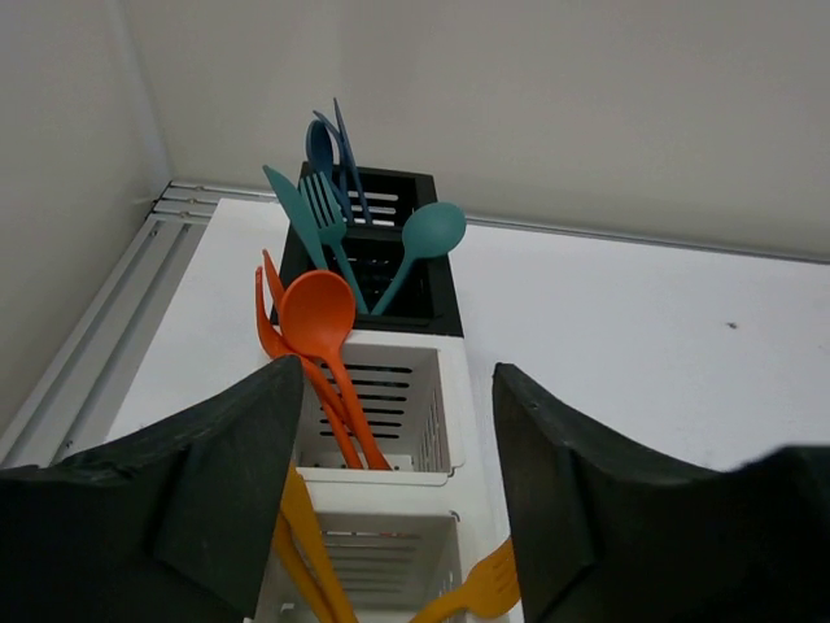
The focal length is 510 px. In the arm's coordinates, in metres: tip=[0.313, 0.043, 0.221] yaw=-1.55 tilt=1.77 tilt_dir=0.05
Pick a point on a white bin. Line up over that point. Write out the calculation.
White bin: at (403, 396)
Where the gripper would land: (367, 525)
Offset right in the image ≈ 0.016 m
Offset up in the image ≈ 0.096 m
Image right, in the arm's axes = (cos(yaw), sin(yaw)) = (cos(-1.55), sin(-1.55)) = (0.021, -1.000)
Image up, in the arm's axes = (-sin(yaw), cos(yaw)) = (1.000, 0.021)
Move = offset right * image right + offset up * image up = 0.016 * (0.021, -1.000) + 0.096 * (1.000, 0.021) = (0.096, -0.014) m
Target = tip + move = (0.313, 0.043) + (0.096, -0.014) = (0.409, 0.029) m
Length of the move = sqrt(0.096^2 + (-0.014)^2) = 0.097 m
Already lined up (within 0.02 m)? 0.097 >= 0.02, so no
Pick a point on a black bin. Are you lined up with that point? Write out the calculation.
Black bin: at (435, 305)
Where the gripper would land: (367, 525)
Offset right in the image ≈ 0.028 m
Offset up in the image ≈ 0.130 m
Image right, in the arm's axes = (cos(yaw), sin(yaw)) = (cos(-1.55), sin(-1.55)) = (0.021, -1.000)
Image up, in the arm's axes = (-sin(yaw), cos(yaw)) = (1.000, 0.021)
Move = offset right * image right + offset up * image up = 0.028 * (0.021, -1.000) + 0.130 * (1.000, 0.021) = (0.131, -0.025) m
Target = tip + move = (0.313, 0.043) + (0.131, -0.025) = (0.444, 0.018) m
Length of the move = sqrt(0.131^2 + (-0.025)^2) = 0.133 m
Lined up (within 0.02 m)? 0.133 >= 0.02, so no
